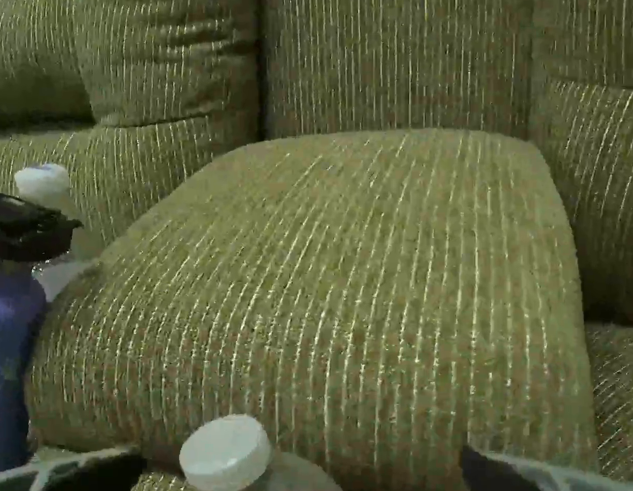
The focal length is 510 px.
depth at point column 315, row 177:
373 mm
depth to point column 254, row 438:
140 mm
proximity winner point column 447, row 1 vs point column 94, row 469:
point column 94, row 469
